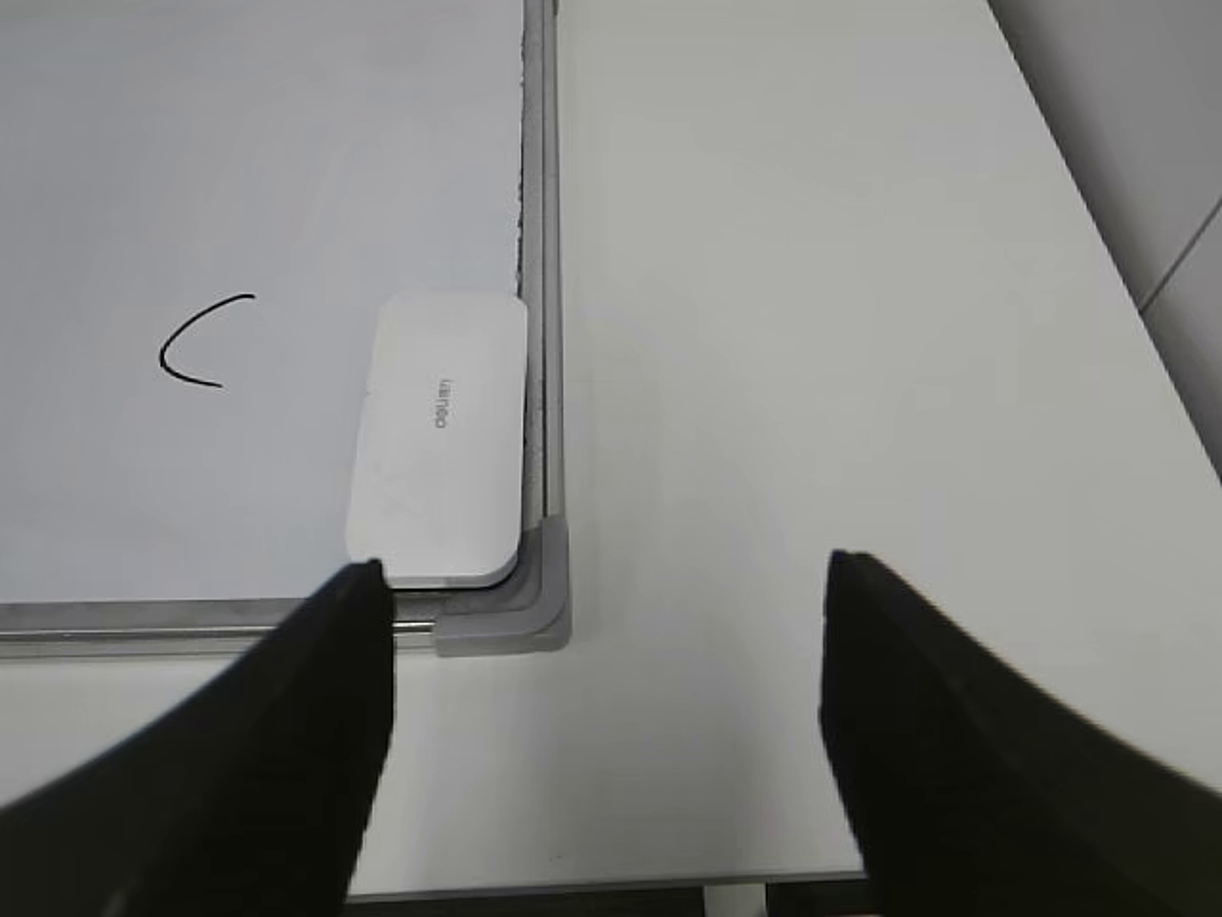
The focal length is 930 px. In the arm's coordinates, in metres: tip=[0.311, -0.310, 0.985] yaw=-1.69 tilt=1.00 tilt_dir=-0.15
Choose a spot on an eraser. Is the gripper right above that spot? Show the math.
Eraser: at (443, 436)
Where the gripper would land: (564, 866)
Gap right in the image ≈ -0.047 m
Gap up in the image ≈ 0.143 m
Image right, in the arm's axes = (cos(yaw), sin(yaw)) = (cos(-1.69), sin(-1.69)) = (-0.119, -0.993)
Image up, in the arm's axes = (-sin(yaw), cos(yaw)) = (0.993, -0.119)
Move = gap right × image right + gap up × image up = -0.047 × (-0.119, -0.993) + 0.143 × (0.993, -0.119) = (0.148, 0.030) m
Target = tip + move = (0.311, -0.310) + (0.148, 0.030) = (0.459, -0.280) m
Length of the move = √(0.148² + 0.030²) = 0.151 m
Lined up (within 0.02 m)? 0.151 ≥ 0.02, so no
